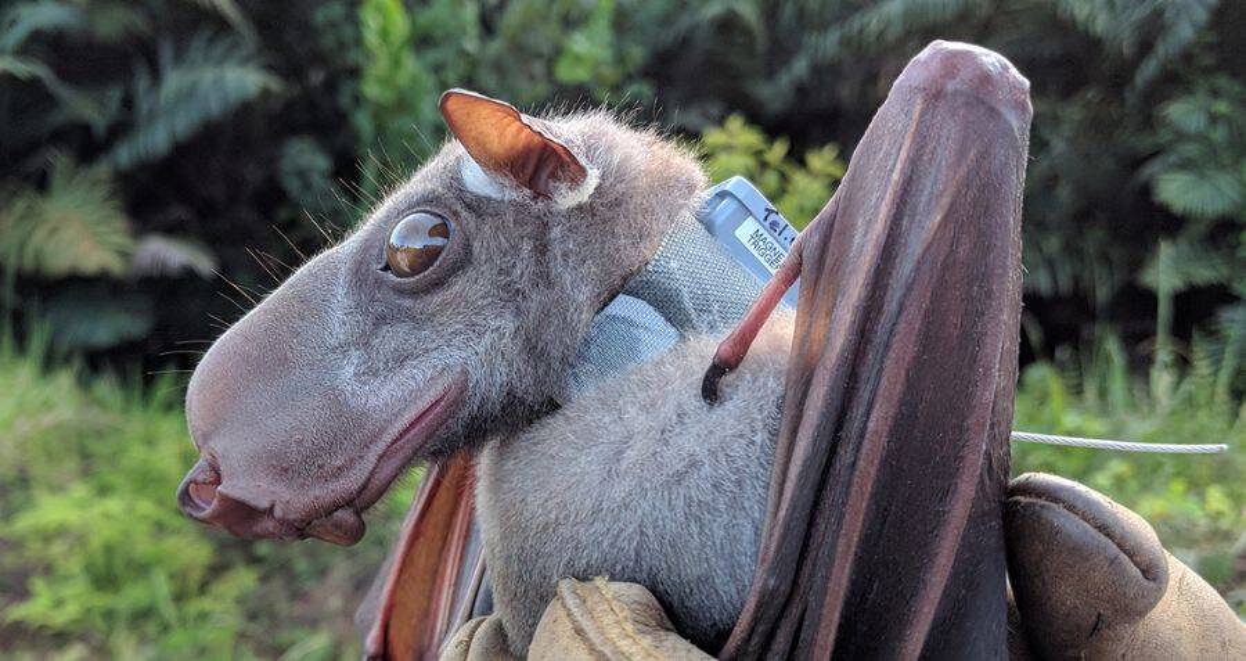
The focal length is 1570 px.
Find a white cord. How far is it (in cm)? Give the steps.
Location: (1117, 445)
Edges: (1012, 437), (1223, 451)
Size in the image = sqrt((1223 - 1012)^2 + (451 - 437)^2) = 211 px
Physical size ≈ 3.6 cm
Distance from the camera = focal length * physical size / size in the image = 1570 * 3.6 / 211 = 26.8 cm
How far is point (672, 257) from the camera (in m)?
0.26
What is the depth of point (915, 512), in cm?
23.2
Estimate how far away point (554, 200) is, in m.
0.26
